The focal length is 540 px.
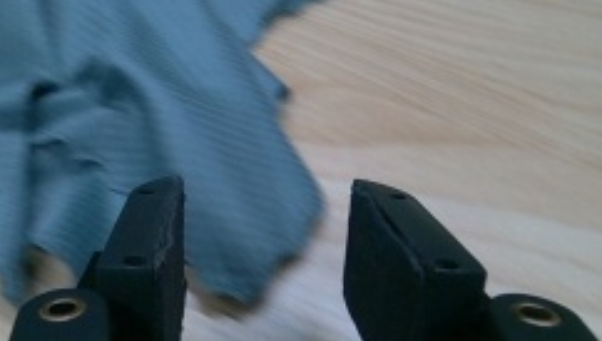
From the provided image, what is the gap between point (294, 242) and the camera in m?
0.118

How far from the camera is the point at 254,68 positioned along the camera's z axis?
6.29 inches

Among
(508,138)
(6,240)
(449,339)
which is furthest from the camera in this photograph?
(508,138)

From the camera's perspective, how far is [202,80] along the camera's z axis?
0.143 m

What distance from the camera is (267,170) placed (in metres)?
0.118

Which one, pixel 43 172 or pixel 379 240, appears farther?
pixel 43 172

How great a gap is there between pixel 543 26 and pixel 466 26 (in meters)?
0.025

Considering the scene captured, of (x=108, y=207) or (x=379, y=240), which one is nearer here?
(x=379, y=240)

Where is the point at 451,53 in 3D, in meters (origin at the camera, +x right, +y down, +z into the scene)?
(0.047, -0.037, 0.182)

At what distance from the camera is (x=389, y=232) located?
80 millimetres

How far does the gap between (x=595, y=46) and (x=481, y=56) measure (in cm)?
3.7

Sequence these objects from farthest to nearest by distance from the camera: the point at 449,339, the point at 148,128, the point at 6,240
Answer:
the point at 148,128 → the point at 6,240 → the point at 449,339

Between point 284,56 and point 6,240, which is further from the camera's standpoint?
point 284,56

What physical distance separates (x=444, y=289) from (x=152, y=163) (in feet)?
0.250

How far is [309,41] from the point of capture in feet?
0.598

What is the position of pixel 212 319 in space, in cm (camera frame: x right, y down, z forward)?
(-2.0, 3.3, 11.7)

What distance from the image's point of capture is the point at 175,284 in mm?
78

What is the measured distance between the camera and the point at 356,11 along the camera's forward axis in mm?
193

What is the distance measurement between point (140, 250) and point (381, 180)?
0.090 m

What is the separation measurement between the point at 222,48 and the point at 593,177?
0.105 meters

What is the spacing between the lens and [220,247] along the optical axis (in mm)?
108

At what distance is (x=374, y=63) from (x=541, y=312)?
118 mm

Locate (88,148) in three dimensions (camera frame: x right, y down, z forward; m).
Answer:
(-0.051, -0.006, 0.125)
